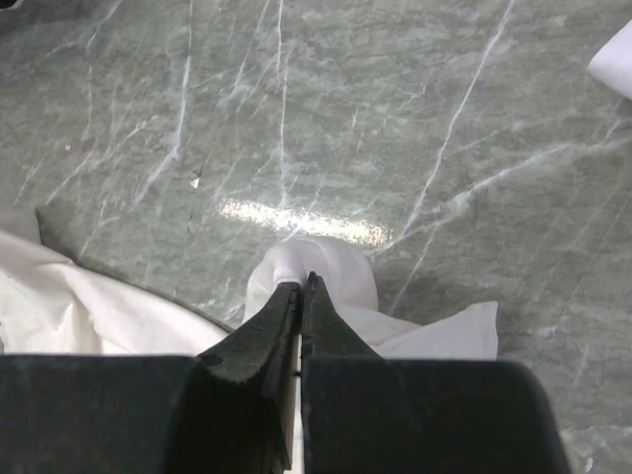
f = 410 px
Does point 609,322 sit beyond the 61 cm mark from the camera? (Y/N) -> N
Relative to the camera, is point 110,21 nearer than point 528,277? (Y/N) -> N
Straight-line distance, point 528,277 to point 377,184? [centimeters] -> 12.6 cm
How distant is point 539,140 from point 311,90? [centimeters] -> 18.1 cm
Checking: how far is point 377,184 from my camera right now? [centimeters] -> 32.0 cm
